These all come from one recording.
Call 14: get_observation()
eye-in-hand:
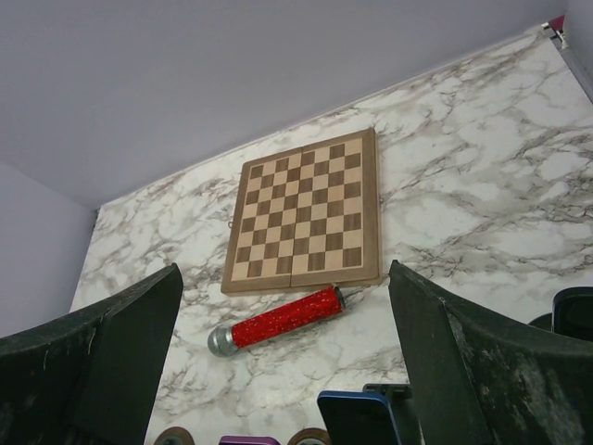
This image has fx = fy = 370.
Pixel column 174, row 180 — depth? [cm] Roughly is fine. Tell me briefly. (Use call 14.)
The camera is 92 centimeters from pixel column 174, row 180.

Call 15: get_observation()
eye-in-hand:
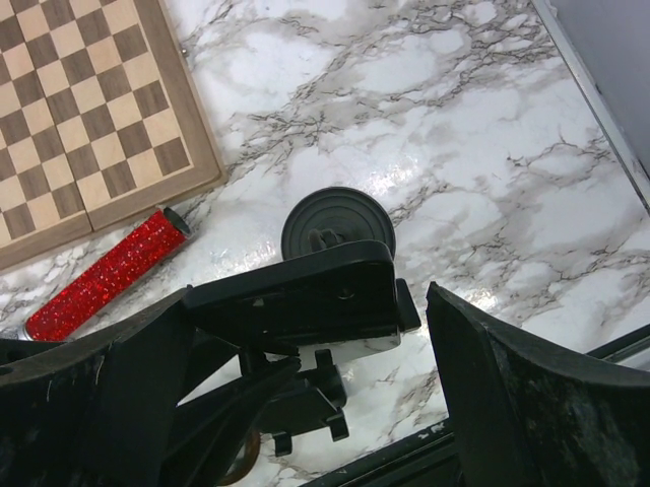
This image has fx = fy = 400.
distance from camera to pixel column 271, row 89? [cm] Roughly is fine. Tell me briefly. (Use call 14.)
74 centimeters or so.

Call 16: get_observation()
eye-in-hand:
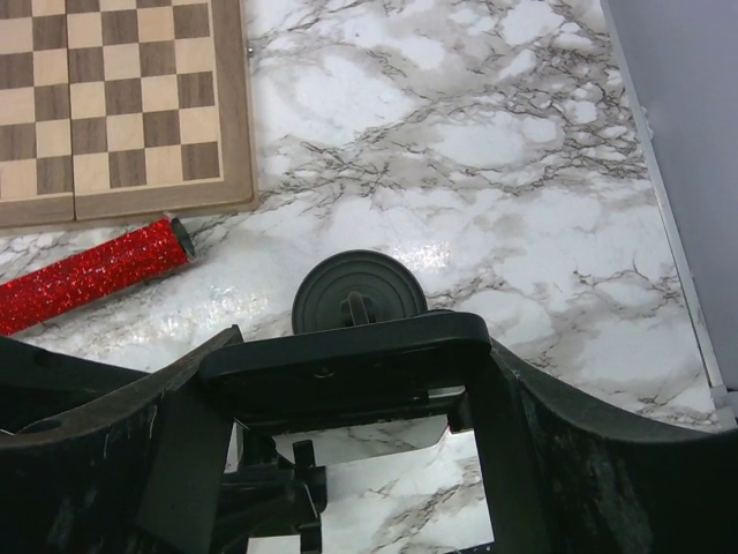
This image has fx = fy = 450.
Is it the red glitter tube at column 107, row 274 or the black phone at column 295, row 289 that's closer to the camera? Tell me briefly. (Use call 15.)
Closer: the black phone

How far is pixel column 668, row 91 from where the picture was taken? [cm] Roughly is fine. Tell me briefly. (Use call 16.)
Pixel column 668, row 91 sits about 41 centimeters away.

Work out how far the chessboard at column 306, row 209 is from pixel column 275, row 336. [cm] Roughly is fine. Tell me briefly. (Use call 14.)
22 centimeters or so.

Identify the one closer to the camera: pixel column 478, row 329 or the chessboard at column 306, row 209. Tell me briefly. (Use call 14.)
It looks like pixel column 478, row 329 is nearer.

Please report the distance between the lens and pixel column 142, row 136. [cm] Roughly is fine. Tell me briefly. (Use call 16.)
The depth is 37 centimeters.

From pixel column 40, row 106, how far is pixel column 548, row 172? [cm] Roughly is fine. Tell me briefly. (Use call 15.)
Roughly 51 centimeters.

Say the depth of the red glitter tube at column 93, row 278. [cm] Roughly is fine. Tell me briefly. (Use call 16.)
Roughly 35 centimeters from the viewpoint.

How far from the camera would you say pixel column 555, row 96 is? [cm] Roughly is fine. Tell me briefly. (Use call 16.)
Estimated at 40 centimeters.

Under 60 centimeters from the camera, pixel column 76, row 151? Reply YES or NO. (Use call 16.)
YES.

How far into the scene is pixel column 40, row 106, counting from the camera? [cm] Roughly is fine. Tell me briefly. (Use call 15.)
It's about 40 centimeters away.

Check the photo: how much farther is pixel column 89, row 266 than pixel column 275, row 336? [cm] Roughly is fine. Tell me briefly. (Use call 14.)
About 33 centimeters.

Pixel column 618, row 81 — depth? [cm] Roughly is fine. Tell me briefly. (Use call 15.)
38 centimeters.

